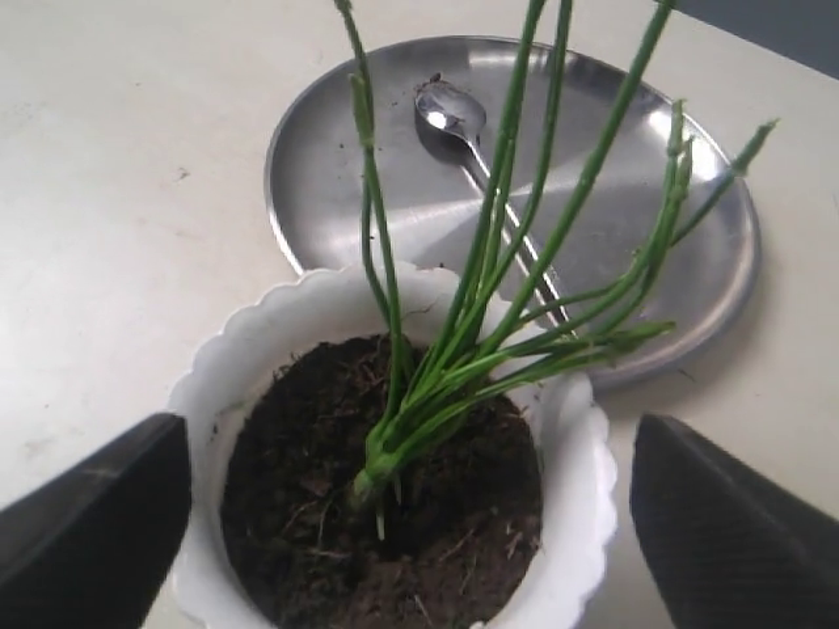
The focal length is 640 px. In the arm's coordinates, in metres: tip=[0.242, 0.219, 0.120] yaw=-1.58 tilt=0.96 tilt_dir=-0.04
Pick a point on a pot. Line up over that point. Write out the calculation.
Pot: pixel (331, 307)
Spot straight below the gripper: (396, 562)
Offset right in the picture ≈ -0.024 m
Offset up in the picture ≈ 0.071 m
Picture right, in the arm's axes = (cos(yaw), sin(yaw)) = (cos(-1.58), sin(-1.58)) = (-0.009, -1.000)
Picture up, in the arm's axes = (-sin(yaw), cos(yaw)) = (1.000, -0.009)
Move = offset right × picture right + offset up × picture up = -0.024 × (-0.009, -1.000) + 0.071 × (1.000, -0.009) = (0.071, 0.023) m
New position = tip + move = (0.242, 0.219) + (0.071, 0.023) = (0.313, 0.242) m
Length of the move = √(0.071² + 0.023²) = 0.075 m
Lined up before moving (within 0.02 m)? 0.075 ≥ 0.02, so no
